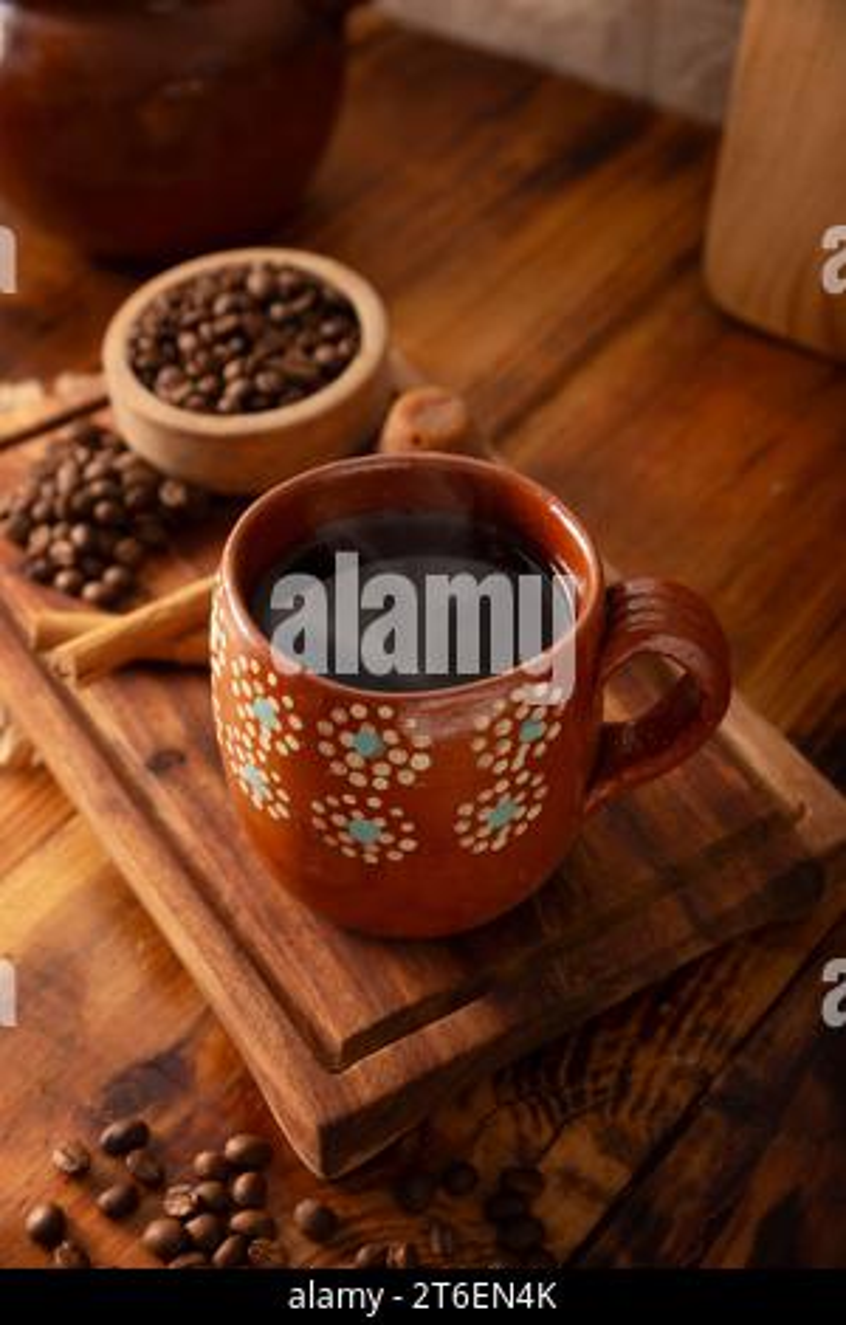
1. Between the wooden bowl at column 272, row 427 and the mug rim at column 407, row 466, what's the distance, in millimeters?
104 millimeters
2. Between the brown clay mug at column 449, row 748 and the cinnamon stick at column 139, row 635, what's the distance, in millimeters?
138 millimeters
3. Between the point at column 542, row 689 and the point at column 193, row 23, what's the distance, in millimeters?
311 millimeters
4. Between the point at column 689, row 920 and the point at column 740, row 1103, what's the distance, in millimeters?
46 millimeters
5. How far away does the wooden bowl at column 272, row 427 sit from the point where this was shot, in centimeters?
71.9 centimeters
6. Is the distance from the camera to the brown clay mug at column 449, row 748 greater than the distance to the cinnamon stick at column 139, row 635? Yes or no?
no
